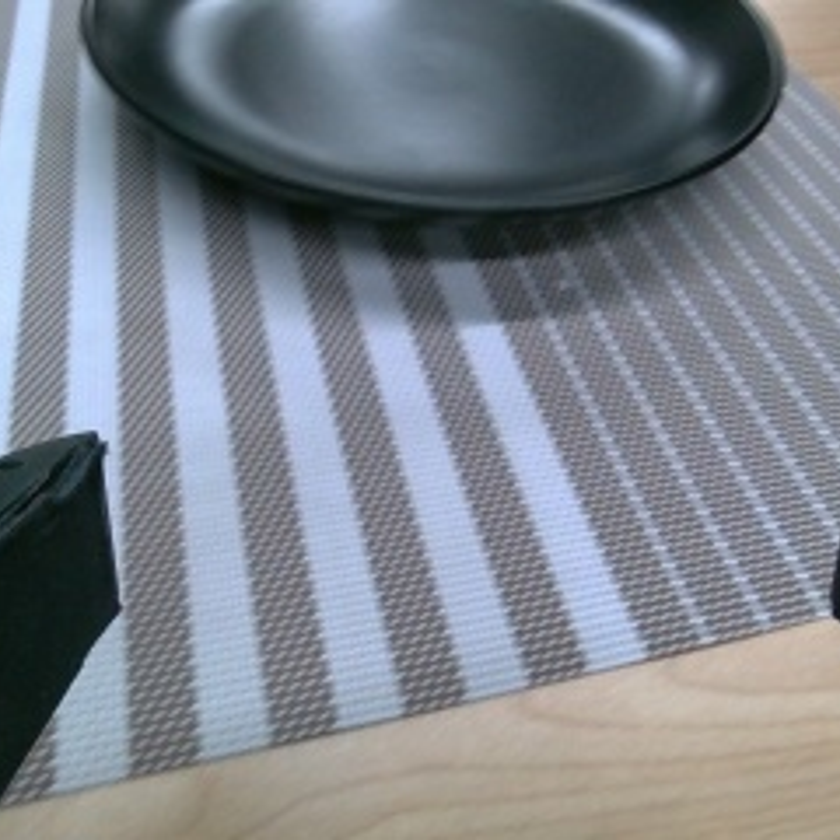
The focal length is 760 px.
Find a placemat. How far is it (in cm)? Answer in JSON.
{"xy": [400, 474], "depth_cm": 16.0}
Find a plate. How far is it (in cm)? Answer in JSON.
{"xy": [435, 89], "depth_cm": 25.4}
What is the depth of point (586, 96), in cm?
24.7
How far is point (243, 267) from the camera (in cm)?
19.6
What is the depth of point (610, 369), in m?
0.182
